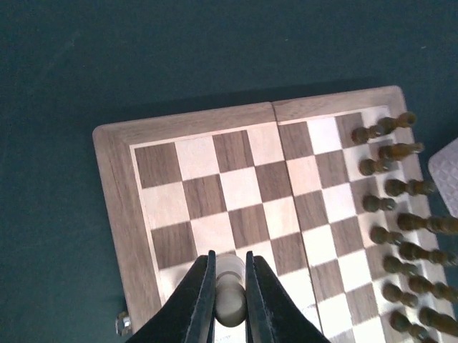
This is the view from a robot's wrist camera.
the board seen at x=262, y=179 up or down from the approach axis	down
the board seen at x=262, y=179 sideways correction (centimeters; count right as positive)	2.4
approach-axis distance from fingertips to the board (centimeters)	13.4
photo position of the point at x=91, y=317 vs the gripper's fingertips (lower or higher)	lower
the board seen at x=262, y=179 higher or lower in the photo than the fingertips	higher
